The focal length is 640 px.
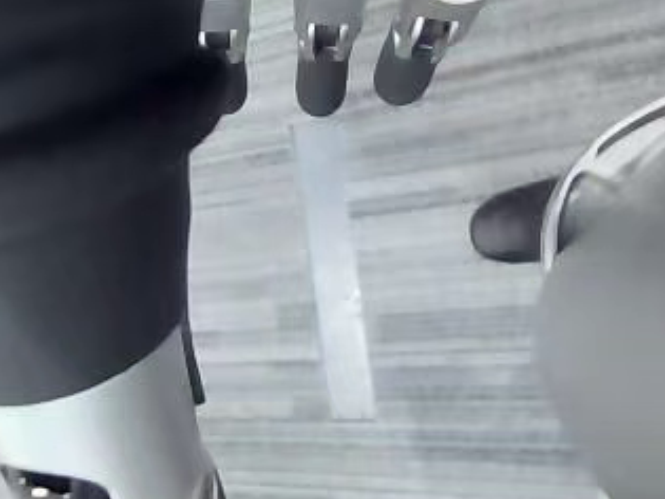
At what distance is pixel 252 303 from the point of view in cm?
67.0

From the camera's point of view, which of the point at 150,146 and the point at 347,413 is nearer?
the point at 150,146

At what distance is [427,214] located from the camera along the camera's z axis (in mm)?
607

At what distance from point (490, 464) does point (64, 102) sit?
0.629 m

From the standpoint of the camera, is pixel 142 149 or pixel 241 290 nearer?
pixel 142 149

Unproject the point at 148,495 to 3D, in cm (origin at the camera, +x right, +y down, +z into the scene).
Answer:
(-2.1, 2.8, 7.2)

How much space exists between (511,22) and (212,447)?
1.709 ft

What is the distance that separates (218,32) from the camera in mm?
171

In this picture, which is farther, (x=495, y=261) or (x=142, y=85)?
(x=495, y=261)

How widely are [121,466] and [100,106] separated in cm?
4.0

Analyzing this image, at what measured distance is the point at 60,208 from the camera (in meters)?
0.048

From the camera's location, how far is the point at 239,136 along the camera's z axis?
65.3 centimetres

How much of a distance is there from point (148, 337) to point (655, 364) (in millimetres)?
131

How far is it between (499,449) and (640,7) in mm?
390

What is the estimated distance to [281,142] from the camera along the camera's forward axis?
0.641 metres

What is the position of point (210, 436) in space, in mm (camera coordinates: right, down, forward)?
(-138, 208, 704)

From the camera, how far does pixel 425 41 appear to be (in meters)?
0.185

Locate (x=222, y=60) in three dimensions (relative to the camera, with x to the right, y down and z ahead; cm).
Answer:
(-1.1, -1.8, 6.0)

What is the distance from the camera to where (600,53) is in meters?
0.551

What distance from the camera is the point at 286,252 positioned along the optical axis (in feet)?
2.141

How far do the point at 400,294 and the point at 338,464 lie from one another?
0.188 m
